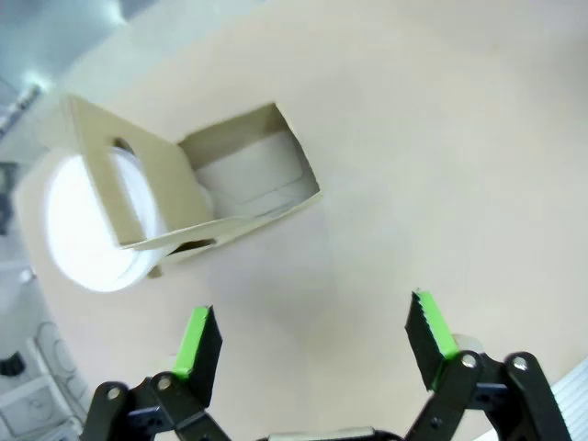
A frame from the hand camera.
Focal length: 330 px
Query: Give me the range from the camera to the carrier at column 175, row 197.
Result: 213 millimeters.
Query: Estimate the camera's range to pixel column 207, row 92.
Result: 358 millimeters.
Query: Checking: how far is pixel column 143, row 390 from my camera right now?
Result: 94 millimeters.
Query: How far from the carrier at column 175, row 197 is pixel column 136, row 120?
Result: 225 millimeters.
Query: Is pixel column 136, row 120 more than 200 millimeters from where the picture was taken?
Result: Yep.
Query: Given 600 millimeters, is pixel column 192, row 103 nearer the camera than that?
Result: Yep.
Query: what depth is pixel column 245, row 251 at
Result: 351 millimeters.
